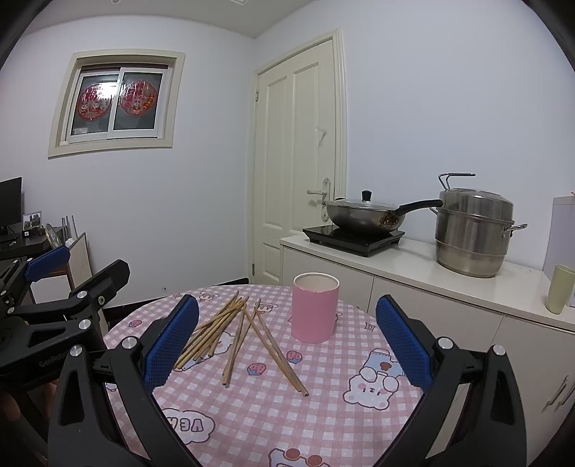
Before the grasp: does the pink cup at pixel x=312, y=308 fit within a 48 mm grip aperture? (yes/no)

no

